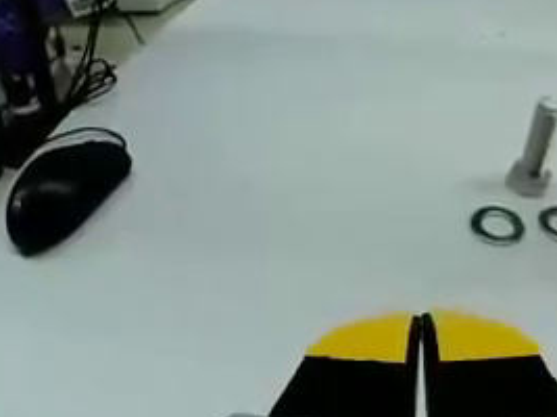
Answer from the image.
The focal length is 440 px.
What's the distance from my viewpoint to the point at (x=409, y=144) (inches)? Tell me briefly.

From where the picture was taken, the point at (x=409, y=144) is about 13.2 in away.

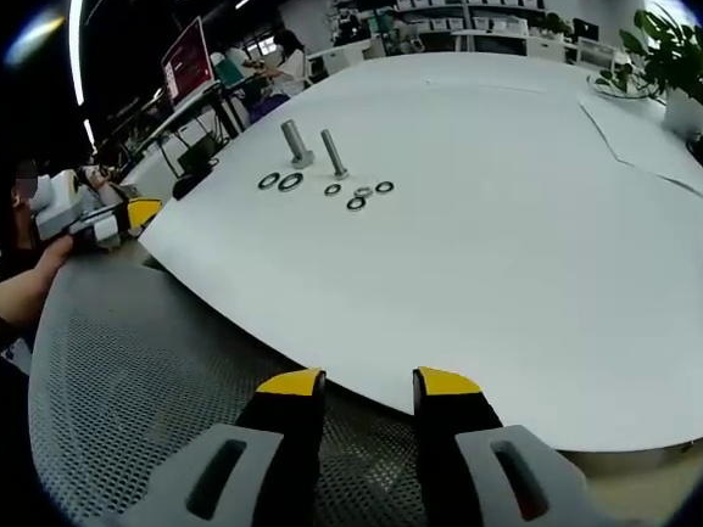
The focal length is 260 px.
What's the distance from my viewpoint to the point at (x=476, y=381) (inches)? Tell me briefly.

From where the picture was taken, the point at (x=476, y=381) is about 4.8 in away.

